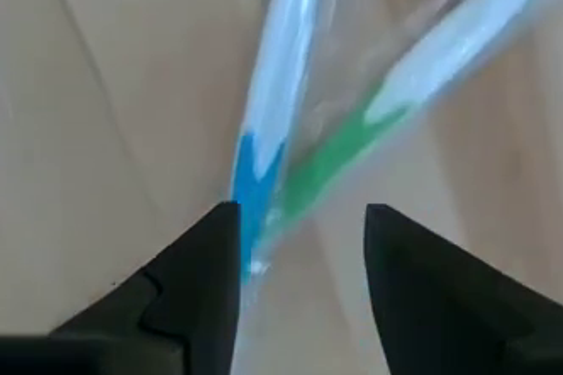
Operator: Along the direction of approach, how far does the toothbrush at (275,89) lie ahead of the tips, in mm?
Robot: 55
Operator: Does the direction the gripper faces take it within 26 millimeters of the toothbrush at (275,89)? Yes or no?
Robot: Yes.
